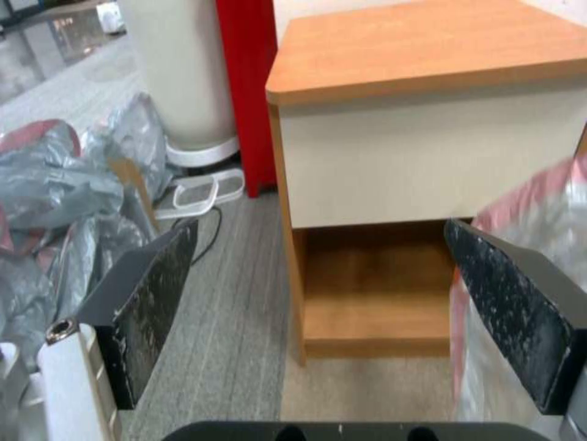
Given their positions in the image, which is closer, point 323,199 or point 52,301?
point 323,199

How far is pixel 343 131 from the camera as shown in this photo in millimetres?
368

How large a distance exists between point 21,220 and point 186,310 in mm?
356

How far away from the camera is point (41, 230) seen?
24.64 inches

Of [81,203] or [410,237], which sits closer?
[81,203]

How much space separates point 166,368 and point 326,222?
439mm

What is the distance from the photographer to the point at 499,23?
0.401 meters

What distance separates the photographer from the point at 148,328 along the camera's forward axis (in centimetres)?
8.9

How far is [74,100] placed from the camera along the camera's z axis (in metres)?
2.048

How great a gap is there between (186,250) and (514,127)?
0.393 m

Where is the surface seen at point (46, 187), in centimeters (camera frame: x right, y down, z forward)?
(-50.0, -4.9, 60.4)

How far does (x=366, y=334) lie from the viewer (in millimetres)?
564

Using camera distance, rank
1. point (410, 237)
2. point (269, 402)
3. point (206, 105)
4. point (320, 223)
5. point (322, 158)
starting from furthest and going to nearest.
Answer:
point (206, 105)
point (410, 237)
point (269, 402)
point (320, 223)
point (322, 158)

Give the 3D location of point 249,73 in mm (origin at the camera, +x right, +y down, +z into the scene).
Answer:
(-119, -302, 828)

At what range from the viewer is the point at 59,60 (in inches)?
111.81

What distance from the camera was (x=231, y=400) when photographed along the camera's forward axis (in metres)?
0.581

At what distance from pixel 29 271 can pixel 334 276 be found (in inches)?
23.96

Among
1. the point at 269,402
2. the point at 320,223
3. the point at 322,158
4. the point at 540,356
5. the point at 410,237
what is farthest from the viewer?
the point at 410,237

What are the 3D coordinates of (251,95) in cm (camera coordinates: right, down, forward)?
(-11.8, -26.6, 85.5)

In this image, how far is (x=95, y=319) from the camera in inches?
2.96

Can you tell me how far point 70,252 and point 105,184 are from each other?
0.430 feet

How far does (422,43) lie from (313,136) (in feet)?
0.558
